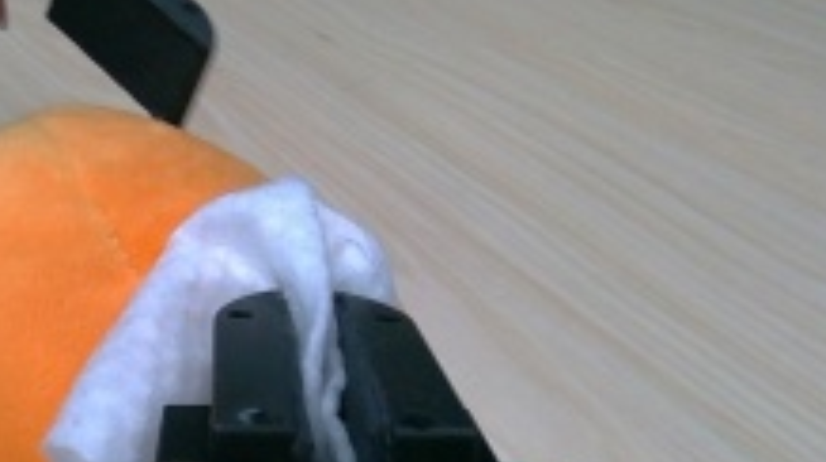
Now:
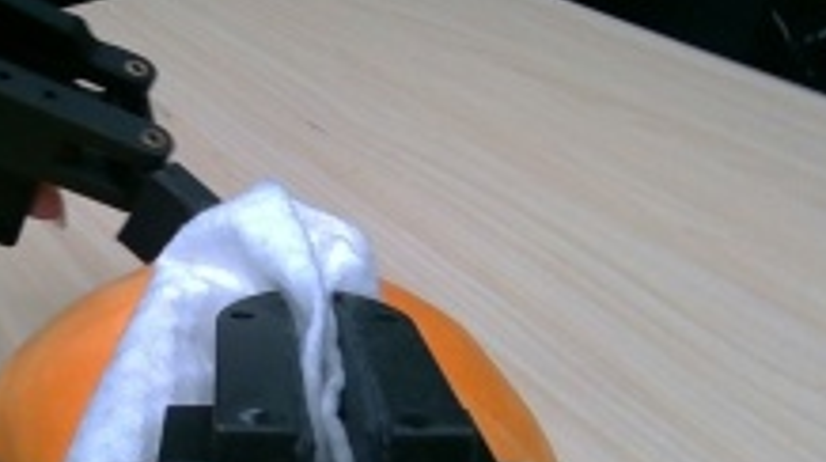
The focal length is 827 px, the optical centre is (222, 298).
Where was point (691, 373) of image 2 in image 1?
[720, 280]
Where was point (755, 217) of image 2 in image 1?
[796, 117]
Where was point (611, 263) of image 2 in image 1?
[637, 168]
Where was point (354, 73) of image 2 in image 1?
out of view
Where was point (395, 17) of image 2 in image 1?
out of view
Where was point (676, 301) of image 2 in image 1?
[706, 206]
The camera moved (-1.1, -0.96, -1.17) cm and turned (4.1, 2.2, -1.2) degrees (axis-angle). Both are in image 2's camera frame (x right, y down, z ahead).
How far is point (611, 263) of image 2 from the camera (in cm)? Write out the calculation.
Same point in image 1: (637, 168)
Lens distortion: small
Corrected for the turn = (637, 168) rotated by (-4.1, -2.2, 1.2) degrees = (597, 238)
Disparity in y = 238 - 263 = -25 px
Pixels from centre = 238 - 298 = -60 px
Depth = (focal length * move down - pixels from centre * move ahead) / disparity = (827 * (-0.96) - (-60) * (-1.17)) / (-25) = (-793.92 - 70.2) / (-25) = -864.12 / (-25) = 34.6 cm
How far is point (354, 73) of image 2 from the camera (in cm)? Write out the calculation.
Same point in image 1: out of view, so can't triangulate
Depth ≈ 48.2 cm
